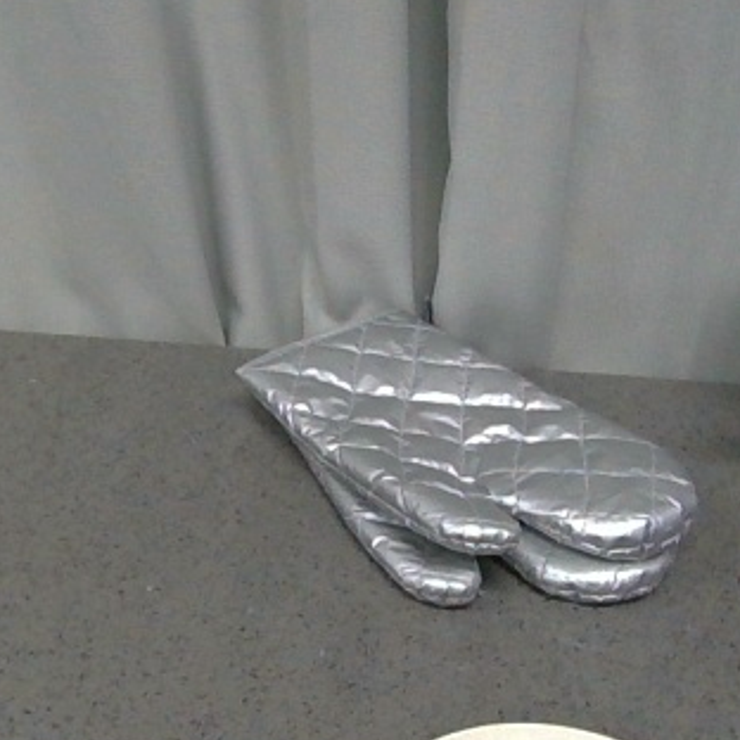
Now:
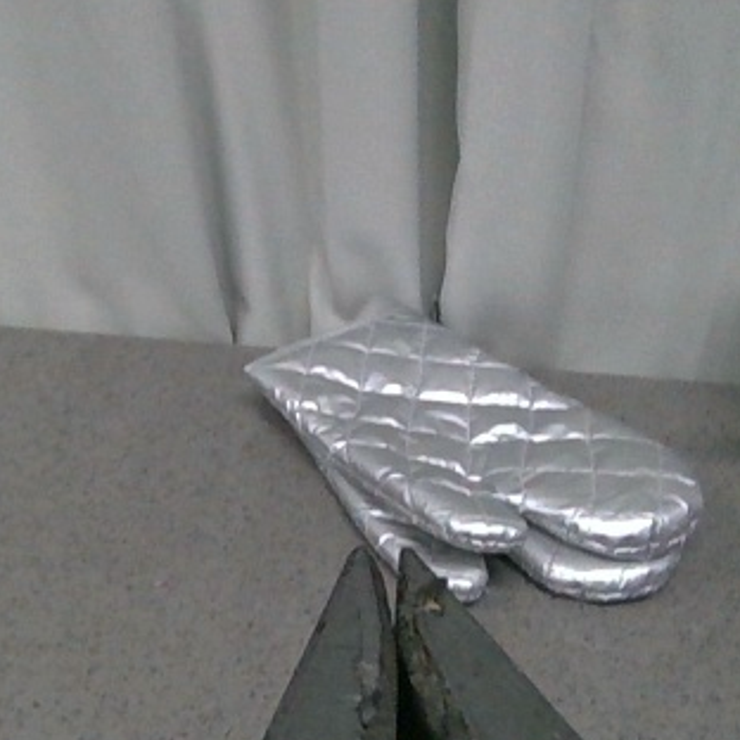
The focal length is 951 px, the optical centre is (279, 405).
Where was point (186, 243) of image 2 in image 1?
[177, 245]
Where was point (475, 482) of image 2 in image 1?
[468, 484]
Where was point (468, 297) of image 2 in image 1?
[460, 298]
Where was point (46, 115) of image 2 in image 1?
[35, 117]
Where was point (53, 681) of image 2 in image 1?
[44, 688]
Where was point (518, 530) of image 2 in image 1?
[511, 531]
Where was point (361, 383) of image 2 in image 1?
[354, 384]
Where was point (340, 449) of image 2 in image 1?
[332, 451]
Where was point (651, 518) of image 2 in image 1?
[644, 519]
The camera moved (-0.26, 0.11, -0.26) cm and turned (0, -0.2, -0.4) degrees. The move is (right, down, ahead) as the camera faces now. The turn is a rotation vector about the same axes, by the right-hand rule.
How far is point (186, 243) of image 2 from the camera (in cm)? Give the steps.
Same point in image 1: (177, 245)
Lens distortion: small
With the camera's turn undone = (177, 245) rotated by (0, 0.2, 0.4) degrees = (181, 244)
Shift in x = 181 - 186 = -5 px, too small to triangulate
Depth by eye ≈ 67.1 cm
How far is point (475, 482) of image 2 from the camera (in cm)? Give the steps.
Same point in image 1: (468, 484)
Lens distortion: small
With the camera's turn undone = (468, 484) rotated by (0, 0.2, 0.4) degrees = (471, 485)
Shift in x = 471 - 475 = -4 px, too small to triangulate
Depth by eye ≈ 52.9 cm
